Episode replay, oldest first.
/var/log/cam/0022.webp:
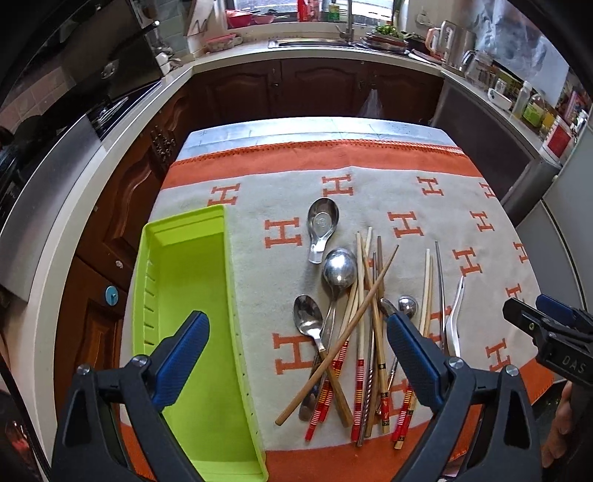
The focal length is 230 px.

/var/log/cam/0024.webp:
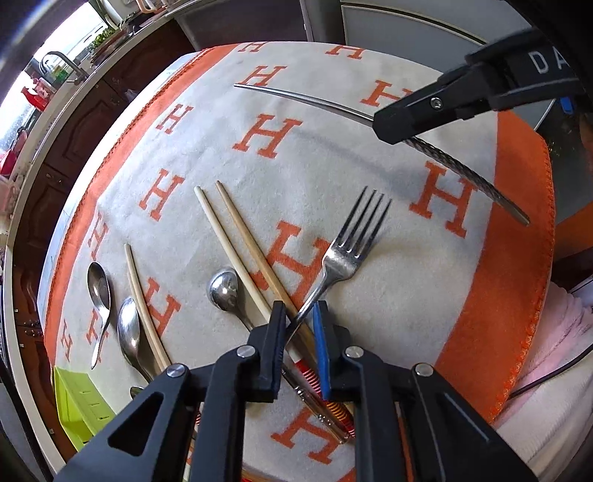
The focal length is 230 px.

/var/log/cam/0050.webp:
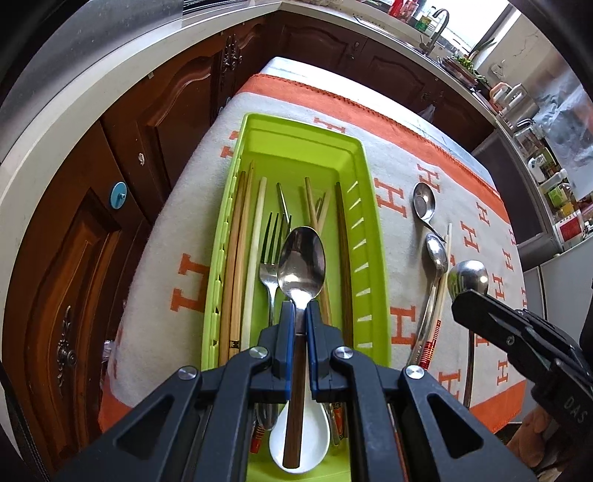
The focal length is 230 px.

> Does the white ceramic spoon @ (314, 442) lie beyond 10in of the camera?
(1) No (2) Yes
(1) No
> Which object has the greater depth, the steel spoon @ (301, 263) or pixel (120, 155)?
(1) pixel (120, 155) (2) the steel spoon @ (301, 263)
(1) pixel (120, 155)
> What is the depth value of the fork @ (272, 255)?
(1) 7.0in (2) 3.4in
(1) 7.0in
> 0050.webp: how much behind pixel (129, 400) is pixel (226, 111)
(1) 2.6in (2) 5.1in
(2) 5.1in
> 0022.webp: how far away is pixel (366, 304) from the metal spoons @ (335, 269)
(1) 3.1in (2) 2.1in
(2) 2.1in
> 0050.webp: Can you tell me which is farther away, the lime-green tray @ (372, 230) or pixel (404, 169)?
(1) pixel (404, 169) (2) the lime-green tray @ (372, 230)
(1) pixel (404, 169)
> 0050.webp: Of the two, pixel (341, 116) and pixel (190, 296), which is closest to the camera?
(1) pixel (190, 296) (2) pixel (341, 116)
(1) pixel (190, 296)
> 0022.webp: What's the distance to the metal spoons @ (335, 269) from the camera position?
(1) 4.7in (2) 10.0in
(2) 10.0in
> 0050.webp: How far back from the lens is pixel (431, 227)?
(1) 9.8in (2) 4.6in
(1) 9.8in
